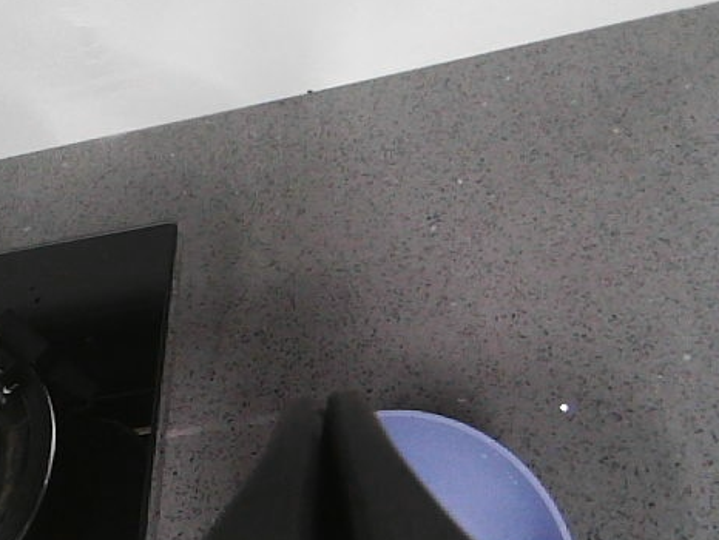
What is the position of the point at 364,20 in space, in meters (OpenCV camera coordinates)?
(0.004, -0.177, 0.533)

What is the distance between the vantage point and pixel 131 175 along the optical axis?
22.80 inches

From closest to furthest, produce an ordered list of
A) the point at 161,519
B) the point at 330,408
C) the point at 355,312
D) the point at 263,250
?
the point at 330,408 < the point at 161,519 < the point at 355,312 < the point at 263,250

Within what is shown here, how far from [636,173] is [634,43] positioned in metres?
0.12

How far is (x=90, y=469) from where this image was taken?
1.464 ft

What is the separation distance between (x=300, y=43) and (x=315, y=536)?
0.50m

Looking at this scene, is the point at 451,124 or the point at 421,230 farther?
the point at 451,124

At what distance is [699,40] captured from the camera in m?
0.53

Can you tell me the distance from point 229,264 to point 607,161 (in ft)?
0.84

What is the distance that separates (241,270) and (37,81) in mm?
219

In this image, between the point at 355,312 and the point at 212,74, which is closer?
the point at 355,312

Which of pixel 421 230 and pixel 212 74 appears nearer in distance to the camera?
pixel 421 230

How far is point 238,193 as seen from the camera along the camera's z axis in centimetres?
54.4

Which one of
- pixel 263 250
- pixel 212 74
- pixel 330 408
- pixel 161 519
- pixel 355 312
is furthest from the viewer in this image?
pixel 212 74

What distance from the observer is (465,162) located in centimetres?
51.5

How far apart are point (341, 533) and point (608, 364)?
1.165 feet

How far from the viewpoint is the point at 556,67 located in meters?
0.54

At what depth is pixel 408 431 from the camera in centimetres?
35.2

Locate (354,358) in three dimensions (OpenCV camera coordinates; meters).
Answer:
(-0.003, 0.053, 0.453)

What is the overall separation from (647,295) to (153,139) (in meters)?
0.38

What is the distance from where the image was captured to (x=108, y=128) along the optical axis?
60.4 centimetres

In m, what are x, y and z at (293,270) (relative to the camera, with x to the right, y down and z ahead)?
(-0.043, 0.001, 0.498)

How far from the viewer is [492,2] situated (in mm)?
529
